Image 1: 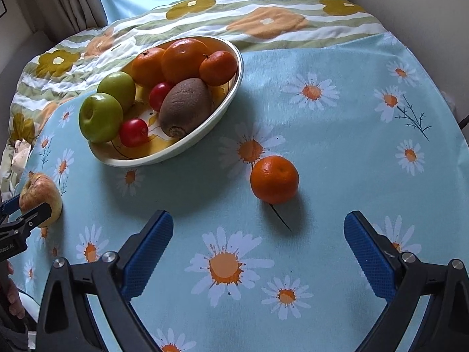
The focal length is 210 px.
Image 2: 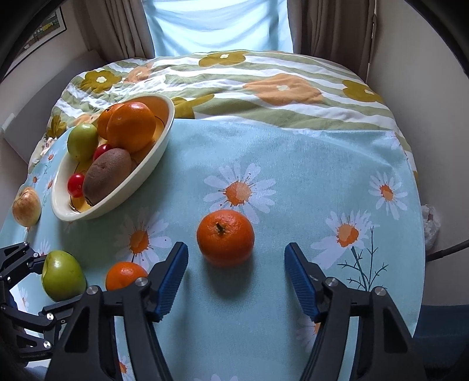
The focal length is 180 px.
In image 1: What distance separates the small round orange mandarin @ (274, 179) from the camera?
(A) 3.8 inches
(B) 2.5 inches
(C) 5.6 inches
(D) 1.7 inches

C

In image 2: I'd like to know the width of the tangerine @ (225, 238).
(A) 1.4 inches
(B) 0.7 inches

A

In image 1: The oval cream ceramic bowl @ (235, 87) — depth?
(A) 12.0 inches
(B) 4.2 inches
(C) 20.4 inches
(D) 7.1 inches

D

